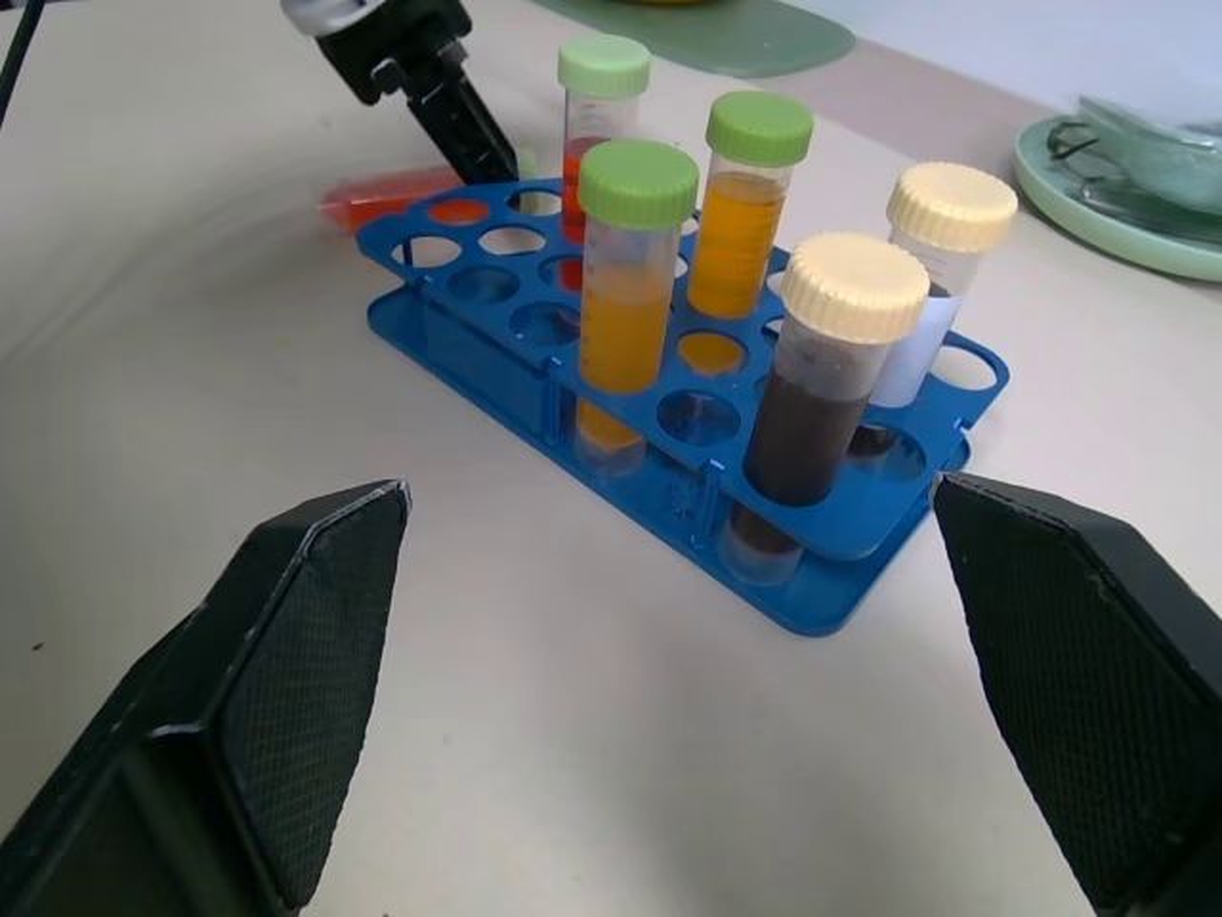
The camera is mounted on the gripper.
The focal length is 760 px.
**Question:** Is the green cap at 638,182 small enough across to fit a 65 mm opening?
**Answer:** yes

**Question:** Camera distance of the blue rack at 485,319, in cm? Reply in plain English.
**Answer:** The blue rack at 485,319 sits 27.6 cm from the camera.

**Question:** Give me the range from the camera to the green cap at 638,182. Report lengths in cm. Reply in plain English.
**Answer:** The green cap at 638,182 is at a depth of 20.6 cm.

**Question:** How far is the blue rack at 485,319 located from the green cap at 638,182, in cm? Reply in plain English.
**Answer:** The distance from the blue rack at 485,319 to the green cap at 638,182 is 9.1 cm.

